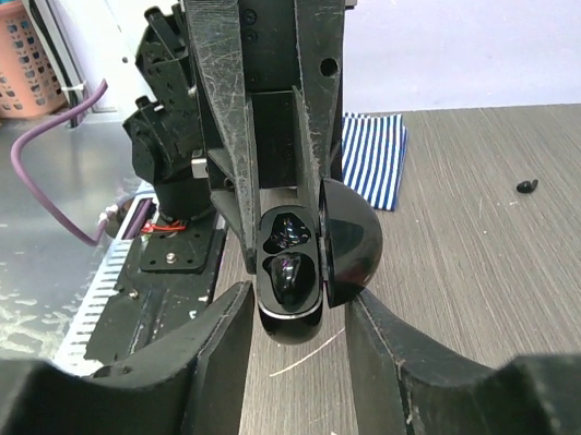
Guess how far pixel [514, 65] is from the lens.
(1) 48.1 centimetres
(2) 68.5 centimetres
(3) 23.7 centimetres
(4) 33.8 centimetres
2
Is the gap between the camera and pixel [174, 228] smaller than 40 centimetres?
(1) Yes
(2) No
2
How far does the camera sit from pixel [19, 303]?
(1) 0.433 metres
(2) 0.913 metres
1
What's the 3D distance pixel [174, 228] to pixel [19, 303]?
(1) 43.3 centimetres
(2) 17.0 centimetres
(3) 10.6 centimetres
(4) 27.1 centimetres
2
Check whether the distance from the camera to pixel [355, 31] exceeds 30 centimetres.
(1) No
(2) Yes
2
